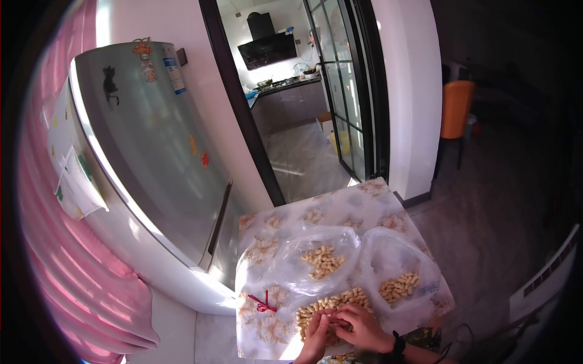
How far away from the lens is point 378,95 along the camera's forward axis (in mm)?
872

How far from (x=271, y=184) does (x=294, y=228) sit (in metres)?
0.440

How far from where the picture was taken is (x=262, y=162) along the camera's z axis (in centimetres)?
97.9

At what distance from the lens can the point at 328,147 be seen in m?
2.238

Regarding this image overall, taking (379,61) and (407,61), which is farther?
(379,61)

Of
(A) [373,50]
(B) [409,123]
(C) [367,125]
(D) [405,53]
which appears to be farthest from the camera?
(C) [367,125]

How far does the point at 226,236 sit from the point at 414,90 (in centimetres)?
110.8

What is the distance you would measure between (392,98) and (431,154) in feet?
1.511

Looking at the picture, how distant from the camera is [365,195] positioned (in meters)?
0.711

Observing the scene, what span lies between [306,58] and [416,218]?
9.506ft

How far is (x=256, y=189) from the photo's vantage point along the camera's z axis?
1.007 meters

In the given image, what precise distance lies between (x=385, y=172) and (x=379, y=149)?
0.539 ft

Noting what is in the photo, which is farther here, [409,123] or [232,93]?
[409,123]

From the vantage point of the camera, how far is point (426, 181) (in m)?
1.093

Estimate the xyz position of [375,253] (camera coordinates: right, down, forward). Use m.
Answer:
(0.220, 0.225, 0.492)

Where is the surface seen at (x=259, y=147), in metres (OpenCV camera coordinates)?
(-0.220, -0.156, 0.930)

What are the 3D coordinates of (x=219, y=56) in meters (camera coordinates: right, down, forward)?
(-0.373, -0.548, 0.642)

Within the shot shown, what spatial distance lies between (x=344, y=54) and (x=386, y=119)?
726 mm

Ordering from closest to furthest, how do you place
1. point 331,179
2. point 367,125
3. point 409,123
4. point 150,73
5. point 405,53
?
point 150,73 < point 405,53 < point 409,123 < point 367,125 < point 331,179

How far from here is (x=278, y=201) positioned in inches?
44.42

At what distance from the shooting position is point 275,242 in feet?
2.093

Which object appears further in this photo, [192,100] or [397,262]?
[192,100]

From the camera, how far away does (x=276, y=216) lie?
0.748 meters
